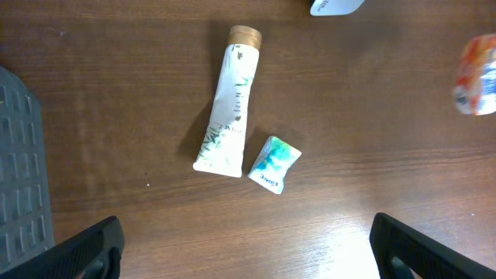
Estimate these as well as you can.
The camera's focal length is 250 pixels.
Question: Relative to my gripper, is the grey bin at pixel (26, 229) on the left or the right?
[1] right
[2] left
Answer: [2]

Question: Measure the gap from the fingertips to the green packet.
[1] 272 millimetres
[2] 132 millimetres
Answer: [1]

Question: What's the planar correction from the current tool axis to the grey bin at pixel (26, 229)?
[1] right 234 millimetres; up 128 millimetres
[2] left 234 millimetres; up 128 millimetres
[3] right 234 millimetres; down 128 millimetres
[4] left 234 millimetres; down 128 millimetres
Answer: [4]

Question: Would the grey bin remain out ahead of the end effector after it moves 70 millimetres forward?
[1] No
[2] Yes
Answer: [2]

